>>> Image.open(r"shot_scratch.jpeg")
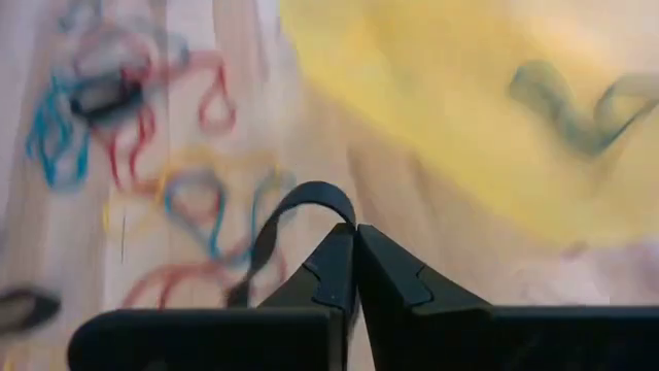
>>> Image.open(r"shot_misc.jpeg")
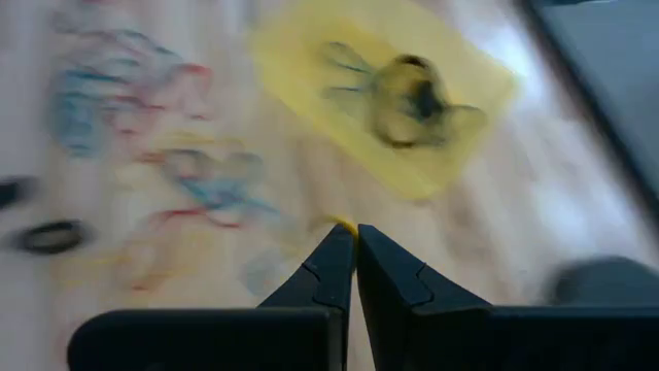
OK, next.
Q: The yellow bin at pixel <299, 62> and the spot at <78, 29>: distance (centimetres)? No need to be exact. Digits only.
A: 26
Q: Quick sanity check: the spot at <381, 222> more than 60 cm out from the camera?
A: No
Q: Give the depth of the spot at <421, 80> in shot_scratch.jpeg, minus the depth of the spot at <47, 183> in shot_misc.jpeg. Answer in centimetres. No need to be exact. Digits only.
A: -5
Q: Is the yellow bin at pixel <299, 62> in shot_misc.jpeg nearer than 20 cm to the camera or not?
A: No
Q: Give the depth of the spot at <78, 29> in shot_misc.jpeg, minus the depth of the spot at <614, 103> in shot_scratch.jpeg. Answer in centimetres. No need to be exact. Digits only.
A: 14
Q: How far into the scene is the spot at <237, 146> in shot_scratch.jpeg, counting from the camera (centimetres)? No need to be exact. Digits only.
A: 26
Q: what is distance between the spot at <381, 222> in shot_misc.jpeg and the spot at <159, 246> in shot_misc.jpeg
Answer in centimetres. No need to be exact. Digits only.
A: 22
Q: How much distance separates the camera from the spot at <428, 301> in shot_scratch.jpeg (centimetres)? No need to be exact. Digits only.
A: 6
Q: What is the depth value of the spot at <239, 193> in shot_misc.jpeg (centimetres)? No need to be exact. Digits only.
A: 34
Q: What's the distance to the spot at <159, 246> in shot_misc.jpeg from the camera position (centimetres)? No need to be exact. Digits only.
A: 31
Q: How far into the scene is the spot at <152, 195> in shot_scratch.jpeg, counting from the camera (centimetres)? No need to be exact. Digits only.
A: 24
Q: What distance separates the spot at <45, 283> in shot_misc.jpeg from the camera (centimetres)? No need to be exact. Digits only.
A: 29
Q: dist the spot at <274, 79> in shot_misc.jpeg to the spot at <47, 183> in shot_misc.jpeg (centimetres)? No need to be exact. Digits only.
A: 25
